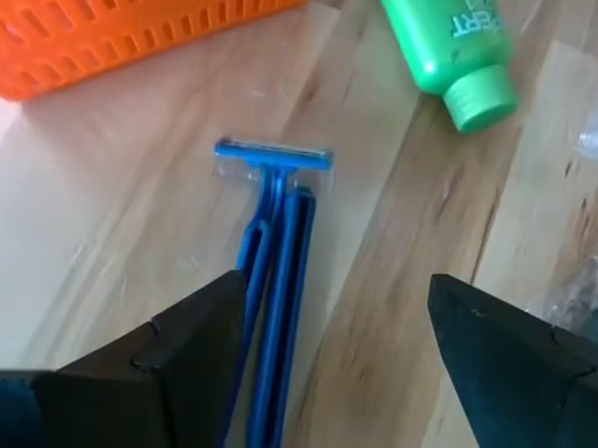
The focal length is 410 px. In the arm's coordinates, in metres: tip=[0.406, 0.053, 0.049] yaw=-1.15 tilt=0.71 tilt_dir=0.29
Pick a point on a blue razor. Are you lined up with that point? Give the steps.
Blue razor: pixel (273, 243)
Where the gripper would land if lowered straight down: (323, 314)
Gap right in the picture ≈ -0.018 m
Gap up in the picture ≈ 0.022 m
Picture right, in the arm's axes = (cos(yaw), sin(yaw)) = (cos(-1.15), sin(-1.15)) = (0.408, -0.913)
Picture up, in the arm's axes = (-sin(yaw), cos(yaw)) = (0.913, 0.408)
Move = gap right * picture right + gap up * picture up = -0.018 * (0.408, -0.913) + 0.022 * (0.913, 0.408) = (0.013, 0.025) m
Goal = tip + move = (0.406, 0.053) + (0.013, 0.025) = (0.419, 0.078) m
Distance to move = sqrt(0.013^2 + 0.025^2) = 0.028 m
Lined up (within 0.02 m)? 0.028 >= 0.02, so no
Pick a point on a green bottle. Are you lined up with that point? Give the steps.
Green bottle: pixel (455, 50)
Where the gripper would land if lowered straight down: (323, 314)
Gap right in the picture ≈ 0.043 m
Gap up in the picture ≈ 0.087 m
Picture right, in the arm's axes = (cos(yaw), sin(yaw)) = (cos(-1.15), sin(-1.15)) = (0.408, -0.913)
Picture up, in the arm's axes = (-sin(yaw), cos(yaw)) = (0.913, 0.408)
Move = gap right * picture right + gap up * picture up = 0.043 * (0.408, -0.913) + 0.087 * (0.913, 0.408) = (0.097, -0.004) m
Goal = tip + move = (0.406, 0.053) + (0.097, -0.004) = (0.503, 0.049) m
Distance to move = sqrt(0.097^2 + (-0.004)^2) = 0.097 m
Lined up (within 0.02 m)? 0.097 >= 0.02, so no
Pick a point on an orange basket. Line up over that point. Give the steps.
Orange basket: pixel (89, 45)
Where the gripper would land if lowered straight down: (323, 314)
Gap right in the picture ≈ -0.081 m
Gap up in the picture ≈ 0.082 m
Picture right, in the arm's axes = (cos(yaw), sin(yaw)) = (cos(-1.15), sin(-1.15)) = (0.408, -0.913)
Picture up, in the arm's axes = (-sin(yaw), cos(yaw)) = (0.913, 0.408)
Move = gap right * picture right + gap up * picture up = -0.081 * (0.408, -0.913) + 0.082 * (0.913, 0.408) = (0.042, 0.107) m
Goal = tip + move = (0.406, 0.053) + (0.042, 0.107) = (0.448, 0.160) m
Distance to move = sqrt(0.042^2 + 0.107^2) = 0.115 m
Lined up to begin with (within 0.02 m)? 0.115 >= 0.02, so no
